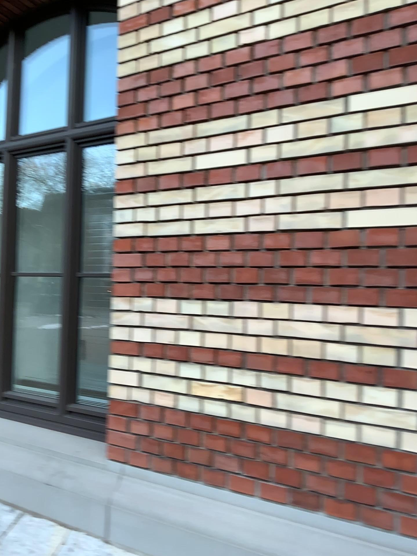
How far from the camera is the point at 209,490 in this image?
1933 mm

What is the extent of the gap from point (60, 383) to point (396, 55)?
2304 millimetres

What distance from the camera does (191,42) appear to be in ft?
6.61

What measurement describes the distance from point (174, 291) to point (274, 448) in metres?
0.77

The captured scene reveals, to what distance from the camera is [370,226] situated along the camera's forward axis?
1.65 metres

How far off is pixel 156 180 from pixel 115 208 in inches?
10.2

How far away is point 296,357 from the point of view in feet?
5.82

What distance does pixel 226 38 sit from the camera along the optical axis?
6.32 feet

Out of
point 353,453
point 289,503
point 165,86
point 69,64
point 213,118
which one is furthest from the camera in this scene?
point 69,64

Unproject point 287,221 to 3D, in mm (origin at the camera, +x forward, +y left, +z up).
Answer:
(1802, -309, 220)

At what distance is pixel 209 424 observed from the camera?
195 cm

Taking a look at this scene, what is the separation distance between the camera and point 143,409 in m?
2.11

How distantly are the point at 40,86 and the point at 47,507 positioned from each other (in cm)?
259

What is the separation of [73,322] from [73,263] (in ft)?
1.12

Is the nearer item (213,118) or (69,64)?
(213,118)

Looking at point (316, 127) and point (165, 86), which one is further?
point (165, 86)

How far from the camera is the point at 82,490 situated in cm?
215

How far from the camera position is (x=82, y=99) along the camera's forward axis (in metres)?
2.80

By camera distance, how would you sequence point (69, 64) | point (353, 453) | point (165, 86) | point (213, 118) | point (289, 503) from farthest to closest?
point (69, 64), point (165, 86), point (213, 118), point (289, 503), point (353, 453)

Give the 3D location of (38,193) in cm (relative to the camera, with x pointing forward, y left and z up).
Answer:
(276, 101, 51)

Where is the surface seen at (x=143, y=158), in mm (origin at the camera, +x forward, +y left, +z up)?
(2171, 306, 564)

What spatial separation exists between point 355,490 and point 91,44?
2.78m

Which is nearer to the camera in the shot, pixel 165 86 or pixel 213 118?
pixel 213 118
